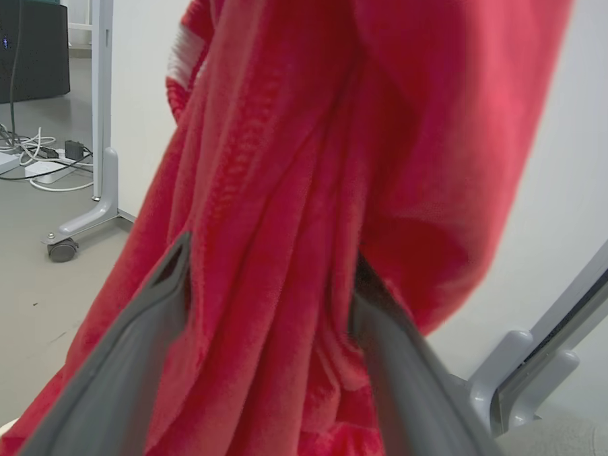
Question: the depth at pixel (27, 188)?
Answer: 94.8 centimeters

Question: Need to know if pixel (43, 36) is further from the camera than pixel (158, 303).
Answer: Yes

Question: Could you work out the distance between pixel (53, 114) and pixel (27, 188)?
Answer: 87.0 centimeters

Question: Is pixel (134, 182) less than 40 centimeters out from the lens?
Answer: No

